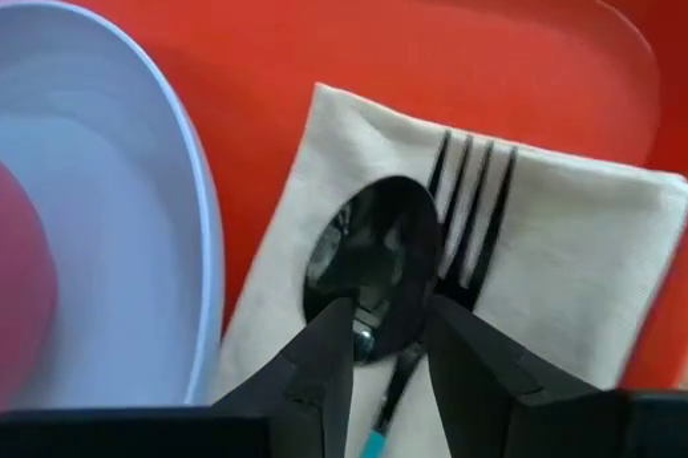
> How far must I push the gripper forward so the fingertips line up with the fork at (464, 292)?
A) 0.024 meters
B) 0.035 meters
A)
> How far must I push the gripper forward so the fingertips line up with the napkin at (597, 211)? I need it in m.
0.020 meters
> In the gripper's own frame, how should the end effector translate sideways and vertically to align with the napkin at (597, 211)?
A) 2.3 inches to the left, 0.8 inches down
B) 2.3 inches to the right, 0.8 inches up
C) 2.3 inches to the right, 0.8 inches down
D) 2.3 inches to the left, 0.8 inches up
B)
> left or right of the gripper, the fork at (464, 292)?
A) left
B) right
B)
